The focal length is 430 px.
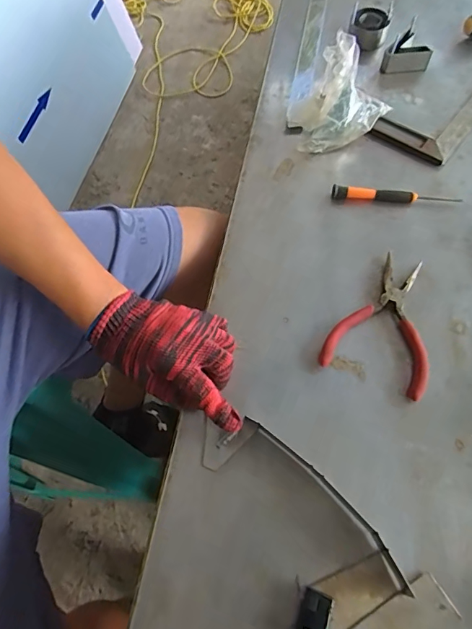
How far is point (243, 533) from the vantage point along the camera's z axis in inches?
14.44

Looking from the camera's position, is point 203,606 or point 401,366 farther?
point 401,366

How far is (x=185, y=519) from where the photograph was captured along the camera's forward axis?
1.228 feet

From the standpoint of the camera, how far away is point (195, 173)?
1.535m

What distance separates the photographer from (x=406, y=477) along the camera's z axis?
38.0 centimetres

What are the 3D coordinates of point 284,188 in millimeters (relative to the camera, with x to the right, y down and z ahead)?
(60, -155, 535)

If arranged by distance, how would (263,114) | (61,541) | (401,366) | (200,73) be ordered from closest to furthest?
(401,366), (263,114), (61,541), (200,73)

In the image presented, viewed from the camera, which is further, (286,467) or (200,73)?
(200,73)

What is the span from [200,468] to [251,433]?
0.181 ft

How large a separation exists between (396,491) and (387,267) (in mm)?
225

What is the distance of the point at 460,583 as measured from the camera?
348mm

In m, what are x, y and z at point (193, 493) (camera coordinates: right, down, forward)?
(-0.037, 0.158, 0.382)

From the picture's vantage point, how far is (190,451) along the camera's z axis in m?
0.401

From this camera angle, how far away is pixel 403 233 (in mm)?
485

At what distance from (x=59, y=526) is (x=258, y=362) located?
0.924 metres

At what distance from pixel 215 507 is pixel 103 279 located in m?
0.232

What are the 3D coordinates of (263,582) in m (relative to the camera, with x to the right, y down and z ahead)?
(0.022, 0.217, 0.352)

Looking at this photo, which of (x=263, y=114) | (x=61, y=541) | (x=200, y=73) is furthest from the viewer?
(x=200, y=73)

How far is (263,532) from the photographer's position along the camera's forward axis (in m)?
0.367

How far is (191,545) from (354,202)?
403 mm

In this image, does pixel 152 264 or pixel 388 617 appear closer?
pixel 388 617

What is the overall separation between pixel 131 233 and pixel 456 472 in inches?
15.75

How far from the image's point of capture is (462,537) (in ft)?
1.183
